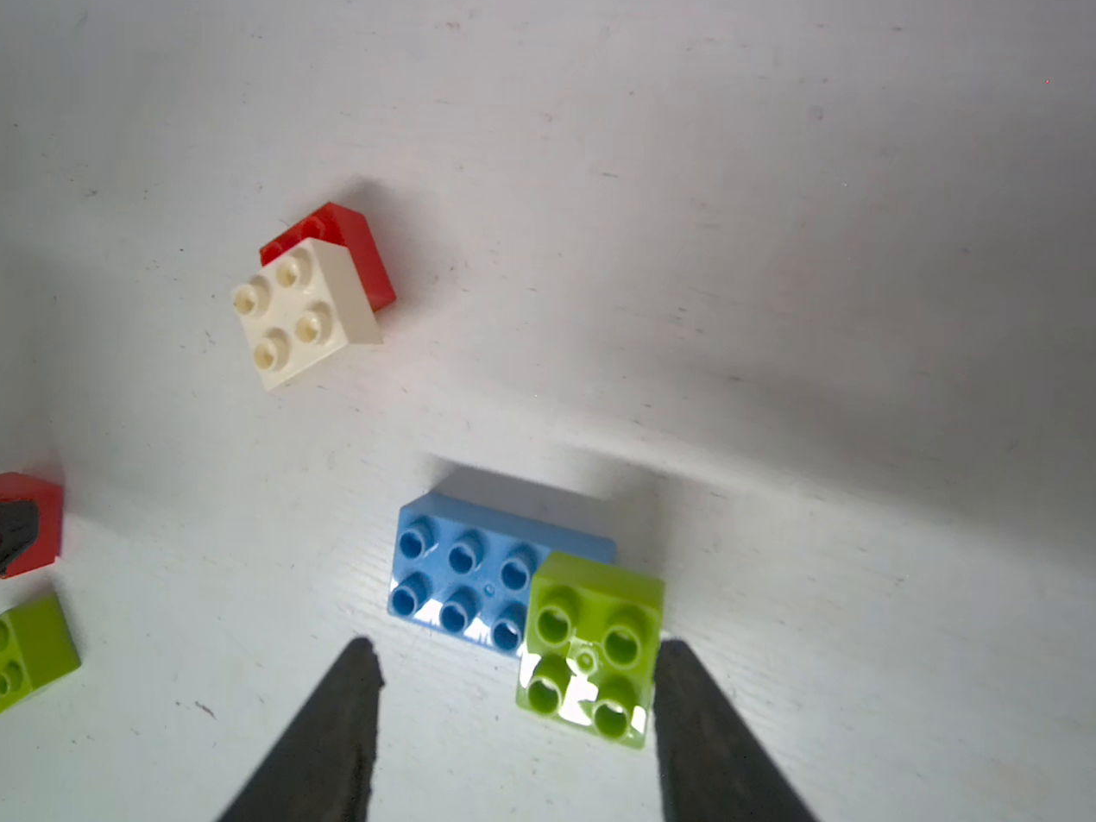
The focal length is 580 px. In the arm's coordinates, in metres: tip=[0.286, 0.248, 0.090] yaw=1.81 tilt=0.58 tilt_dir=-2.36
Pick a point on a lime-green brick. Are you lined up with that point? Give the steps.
Lime-green brick: pixel (597, 606)
Going straight down, the gripper lands at: (571, 567)
Error right in the picture ≈ 0.007 m
Error up in the picture ≈ -0.007 m
Picture right, in the arm's axes = (cos(yaw), sin(yaw)) = (cos(1.81), sin(1.81)) = (-0.237, 0.972)
Picture up, in the arm's axes = (-sin(yaw), cos(yaw)) = (-0.972, -0.237)
Move = error right * picture right + error up * picture up = 0.007 * (-0.237, 0.972) + (-0.007) * (-0.972, -0.237) = (0.005, 0.008) m
New position = tip + move = (0.286, 0.248) + (0.005, 0.008) = (0.291, 0.256) m
Length of the move = sqrt(0.005^2 + 0.008^2) = 0.009 m
Lined up (within 0.02 m)? 0.009 < 0.02, so yes
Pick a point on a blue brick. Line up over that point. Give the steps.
Blue brick: pixel (470, 552)
Going straight down, the gripper lands at: (571, 567)
Error right in the picture ≈ -0.030 m
Error up in the picture ≈ -0.002 m
Picture right, in the arm's axes = (cos(yaw), sin(yaw)) = (cos(1.81), sin(1.81)) = (-0.237, 0.972)
Picture up, in the arm's axes = (-sin(yaw), cos(yaw)) = (-0.972, -0.237)
Move = error right * picture right + error up * picture up = -0.030 * (-0.237, 0.972) + (-0.002) * (-0.972, -0.237) = (0.009, -0.029) m
New position = tip + move = (0.286, 0.248) + (0.009, -0.029) = (0.295, 0.219) m
Length of the move = sqrt(0.009^2 + (-0.029)^2) = 0.030 m
Lined up before moving (within 0.02 m)? 0.030 >= 0.02, so no
